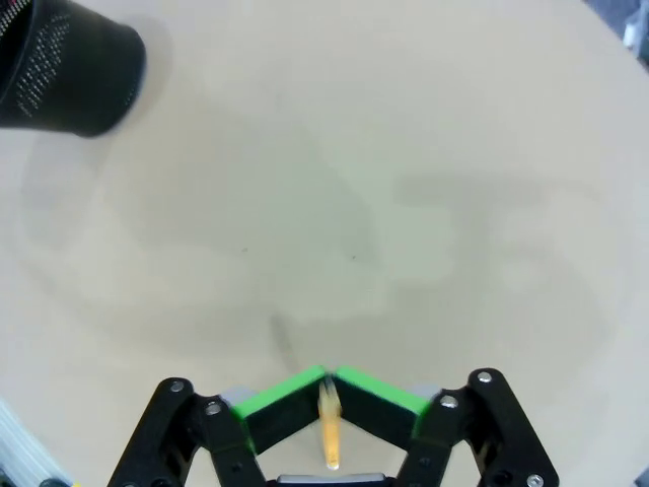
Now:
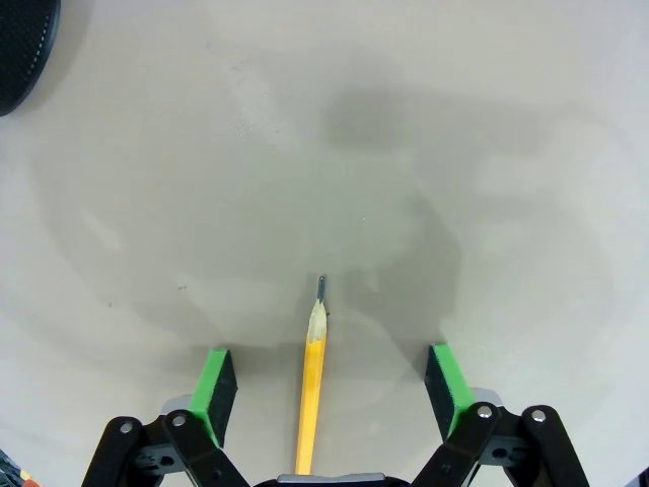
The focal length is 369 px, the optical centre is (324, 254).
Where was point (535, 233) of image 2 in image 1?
[499, 181]
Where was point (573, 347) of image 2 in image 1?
[560, 278]
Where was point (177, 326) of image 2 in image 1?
[240, 283]
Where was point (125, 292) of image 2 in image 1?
[198, 260]
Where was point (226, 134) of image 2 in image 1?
[274, 136]
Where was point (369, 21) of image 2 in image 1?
[359, 55]
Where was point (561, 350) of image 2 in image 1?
[550, 281]
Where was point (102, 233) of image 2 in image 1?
[183, 215]
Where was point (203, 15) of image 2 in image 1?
[253, 61]
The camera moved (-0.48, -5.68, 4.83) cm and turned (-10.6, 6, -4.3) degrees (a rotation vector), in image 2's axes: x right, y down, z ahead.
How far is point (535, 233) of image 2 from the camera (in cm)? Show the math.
Same point in image 1: (499, 181)
Lens distortion: too large to triangulate
Depth ≈ 12.8 cm
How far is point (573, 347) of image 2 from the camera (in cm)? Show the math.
Same point in image 1: (560, 278)
Lens distortion: too large to triangulate
Depth ≈ 14.6 cm
